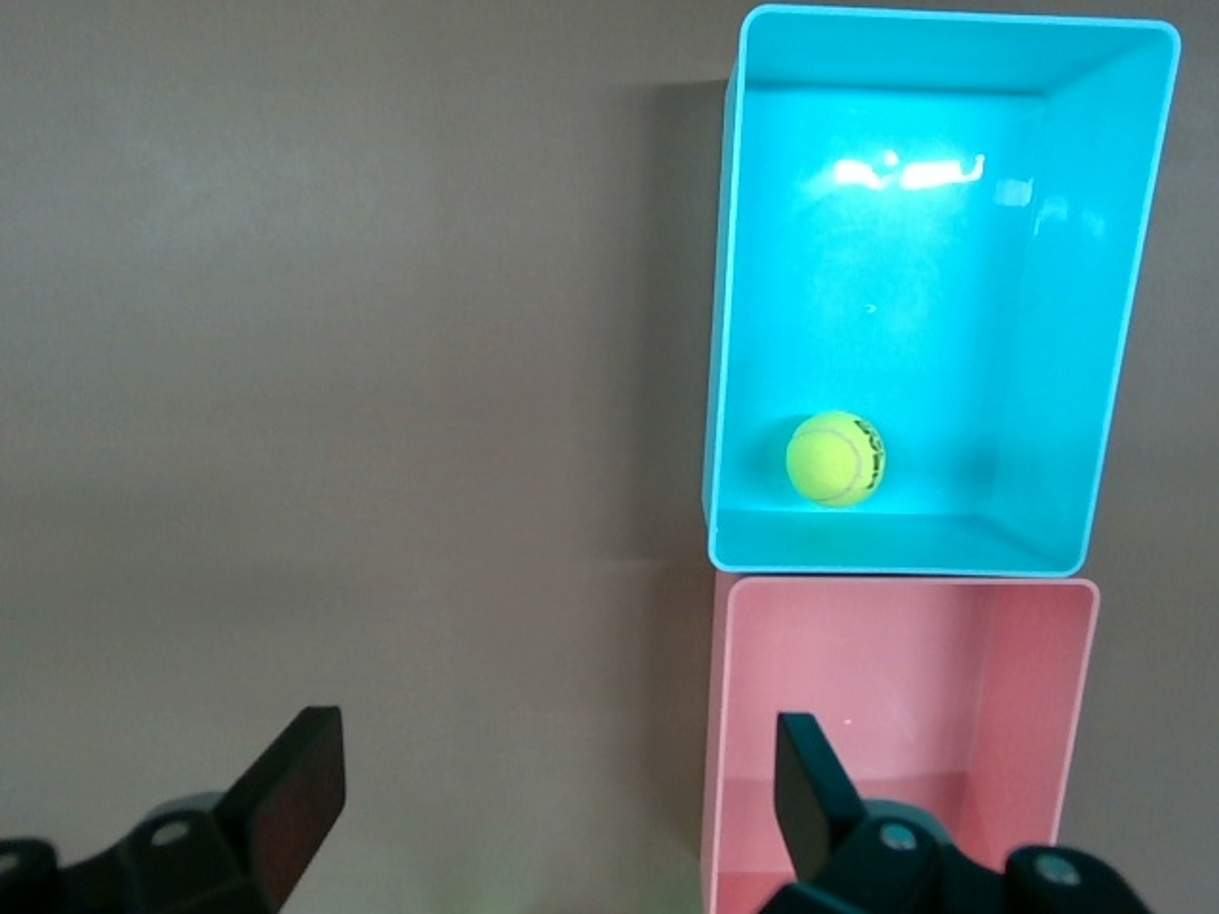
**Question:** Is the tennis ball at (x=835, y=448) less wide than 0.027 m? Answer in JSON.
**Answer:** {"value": false}

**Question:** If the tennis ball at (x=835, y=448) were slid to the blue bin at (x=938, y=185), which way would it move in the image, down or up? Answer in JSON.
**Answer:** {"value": "up"}

